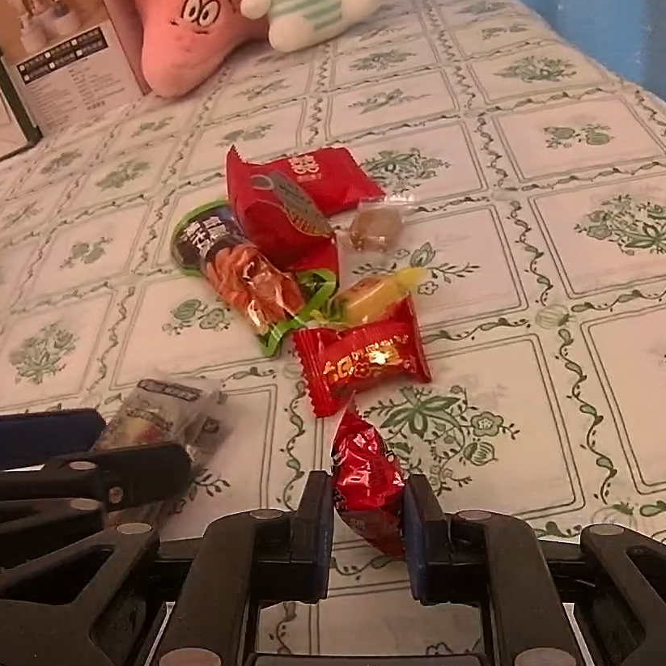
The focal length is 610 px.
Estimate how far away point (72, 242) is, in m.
0.37
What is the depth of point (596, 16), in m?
0.67
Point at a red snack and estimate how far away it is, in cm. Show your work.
Pixel: (343, 362)
Edges: (304, 375), (419, 341)
Size in pixels = √((419 - 304)² + (375 - 341)²) = 120 px
Real size ≈ 4.3 cm
Distance from the camera = focal length · real size / size in pixels = 610 · 4.3 / 120 = 21.9 cm
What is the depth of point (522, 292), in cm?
23.6
